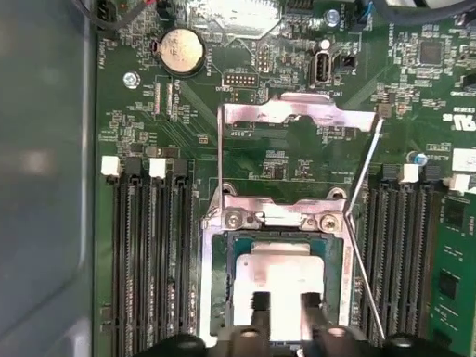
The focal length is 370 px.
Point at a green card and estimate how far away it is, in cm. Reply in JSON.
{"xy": [460, 282], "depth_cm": 16.6}
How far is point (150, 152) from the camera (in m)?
0.176
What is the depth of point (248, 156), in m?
0.181
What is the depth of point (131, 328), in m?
0.181
